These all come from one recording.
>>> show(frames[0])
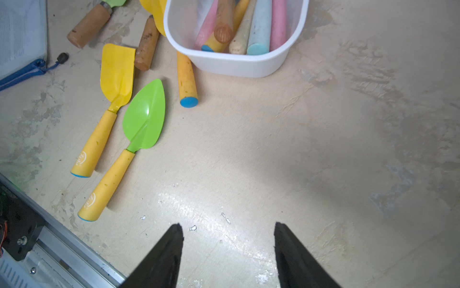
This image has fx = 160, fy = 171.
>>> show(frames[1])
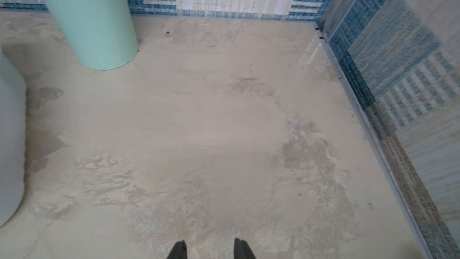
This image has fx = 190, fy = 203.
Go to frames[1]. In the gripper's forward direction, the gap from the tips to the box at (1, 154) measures eleven centimetres.
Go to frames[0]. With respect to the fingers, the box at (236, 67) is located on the right.
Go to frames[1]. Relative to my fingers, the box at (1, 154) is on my left.
